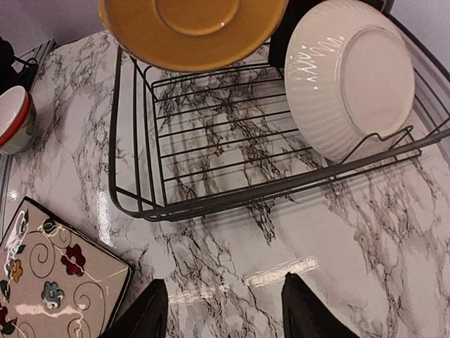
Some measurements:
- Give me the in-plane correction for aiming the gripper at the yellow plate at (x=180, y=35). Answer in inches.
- Left by 1.6 in and up by 4.3 in
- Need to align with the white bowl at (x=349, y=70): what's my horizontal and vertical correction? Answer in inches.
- Right by 4.8 in and up by 3.2 in
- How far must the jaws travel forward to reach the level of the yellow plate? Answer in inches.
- 7.2 in
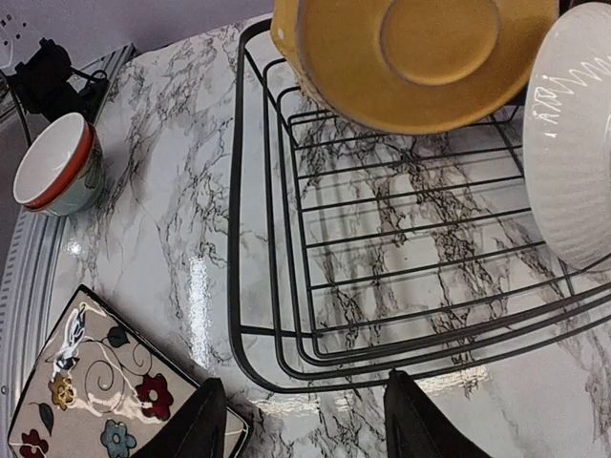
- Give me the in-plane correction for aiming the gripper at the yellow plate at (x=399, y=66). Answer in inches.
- Right by 2.3 in and up by 3.8 in
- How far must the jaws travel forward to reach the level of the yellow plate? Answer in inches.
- 5.4 in
